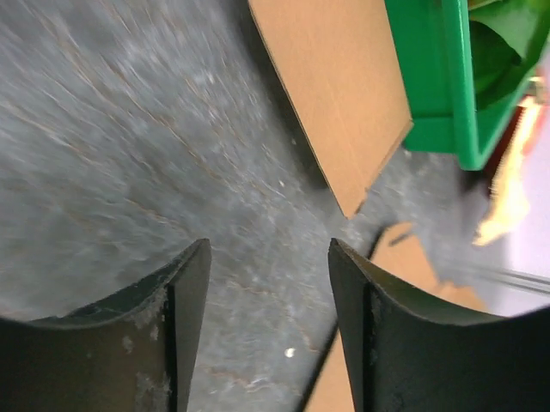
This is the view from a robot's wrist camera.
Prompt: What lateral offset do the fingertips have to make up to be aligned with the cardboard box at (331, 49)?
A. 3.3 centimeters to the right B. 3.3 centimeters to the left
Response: A

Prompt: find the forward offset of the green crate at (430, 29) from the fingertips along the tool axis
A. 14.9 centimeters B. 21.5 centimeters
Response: A

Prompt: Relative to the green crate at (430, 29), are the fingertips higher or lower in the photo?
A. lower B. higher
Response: A

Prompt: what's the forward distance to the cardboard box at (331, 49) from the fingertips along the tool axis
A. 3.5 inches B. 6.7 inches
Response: A

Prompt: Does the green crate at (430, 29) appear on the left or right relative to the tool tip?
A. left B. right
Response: B

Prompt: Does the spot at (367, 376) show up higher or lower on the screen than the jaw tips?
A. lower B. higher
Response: A

